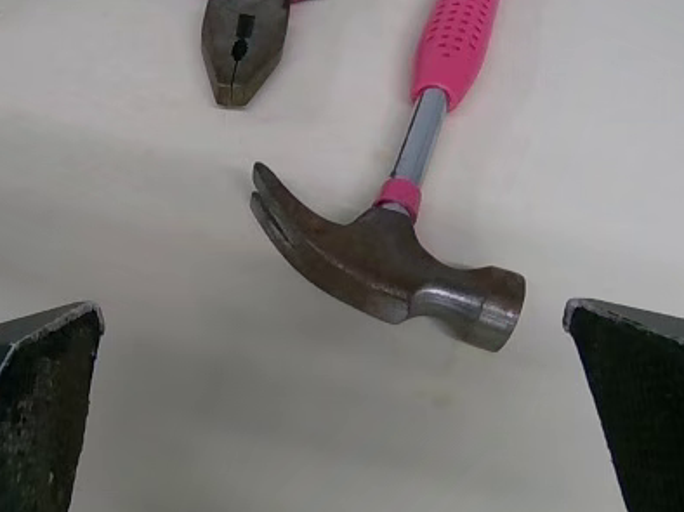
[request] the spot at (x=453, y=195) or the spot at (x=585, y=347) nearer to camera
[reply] spot at (x=585, y=347)
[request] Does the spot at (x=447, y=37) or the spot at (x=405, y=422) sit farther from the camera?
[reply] spot at (x=447, y=37)
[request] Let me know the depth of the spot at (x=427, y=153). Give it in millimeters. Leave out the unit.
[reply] 207
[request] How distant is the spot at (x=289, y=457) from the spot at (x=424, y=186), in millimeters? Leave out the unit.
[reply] 93
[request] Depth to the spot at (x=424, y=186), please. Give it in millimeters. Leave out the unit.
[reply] 204
